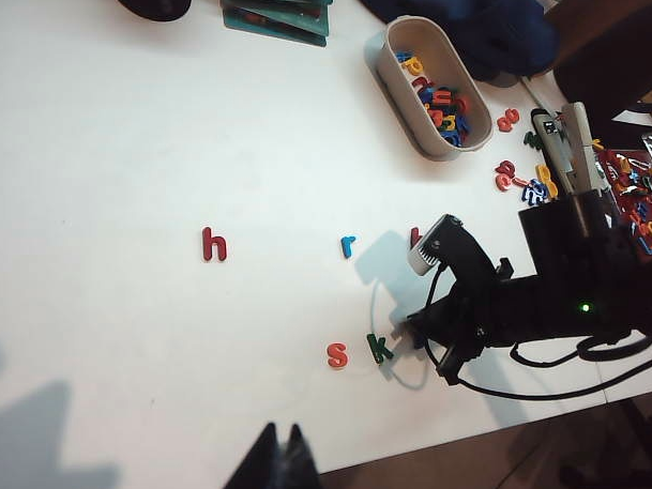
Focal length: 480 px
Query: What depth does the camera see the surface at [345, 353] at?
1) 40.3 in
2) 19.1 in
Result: 2
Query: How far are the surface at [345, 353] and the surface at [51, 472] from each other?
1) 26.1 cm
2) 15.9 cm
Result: 1
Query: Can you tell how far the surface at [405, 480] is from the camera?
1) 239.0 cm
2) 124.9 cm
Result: 2
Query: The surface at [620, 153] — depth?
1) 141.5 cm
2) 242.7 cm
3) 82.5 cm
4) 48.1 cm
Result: 3
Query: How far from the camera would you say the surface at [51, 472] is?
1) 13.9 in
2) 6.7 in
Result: 1
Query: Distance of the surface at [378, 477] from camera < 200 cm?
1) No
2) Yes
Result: 2
